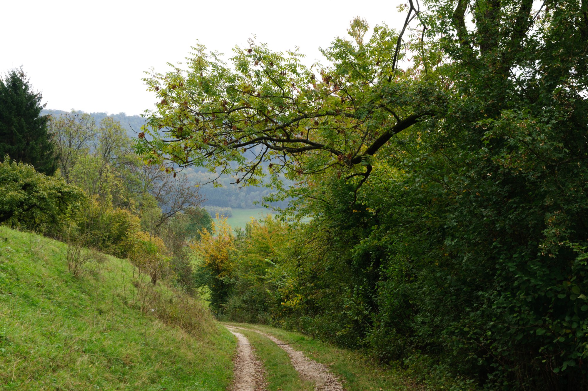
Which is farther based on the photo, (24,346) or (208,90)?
(208,90)

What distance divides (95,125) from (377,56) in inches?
1551

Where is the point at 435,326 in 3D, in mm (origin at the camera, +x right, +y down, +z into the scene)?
(3129, 2891, 7578)

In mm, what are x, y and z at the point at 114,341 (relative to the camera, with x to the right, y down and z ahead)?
(-3885, 3156, 7406)

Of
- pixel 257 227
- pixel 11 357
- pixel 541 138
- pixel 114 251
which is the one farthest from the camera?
pixel 257 227

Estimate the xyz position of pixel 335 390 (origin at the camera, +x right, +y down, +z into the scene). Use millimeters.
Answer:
(995, 4695, 8242)

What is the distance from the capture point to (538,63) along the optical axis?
5383 mm

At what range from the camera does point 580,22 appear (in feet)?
16.5

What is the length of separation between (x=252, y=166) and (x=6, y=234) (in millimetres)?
7953

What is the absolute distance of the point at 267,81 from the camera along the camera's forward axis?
25.8ft

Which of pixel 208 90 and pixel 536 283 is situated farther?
pixel 208 90

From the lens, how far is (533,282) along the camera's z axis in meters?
4.26

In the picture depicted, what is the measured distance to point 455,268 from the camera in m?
6.45

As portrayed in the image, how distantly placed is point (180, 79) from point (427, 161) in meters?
5.54

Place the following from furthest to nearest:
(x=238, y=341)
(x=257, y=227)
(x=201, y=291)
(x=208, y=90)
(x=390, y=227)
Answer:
(x=201, y=291), (x=257, y=227), (x=238, y=341), (x=390, y=227), (x=208, y=90)

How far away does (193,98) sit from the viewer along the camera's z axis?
7480mm

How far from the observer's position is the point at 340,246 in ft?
45.8

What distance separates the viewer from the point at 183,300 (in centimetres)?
1361

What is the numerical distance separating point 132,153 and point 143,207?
246 inches

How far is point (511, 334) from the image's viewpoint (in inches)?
195

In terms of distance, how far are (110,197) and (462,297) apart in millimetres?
22578

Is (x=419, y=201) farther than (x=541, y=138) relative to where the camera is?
Yes

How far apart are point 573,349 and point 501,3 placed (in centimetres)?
570
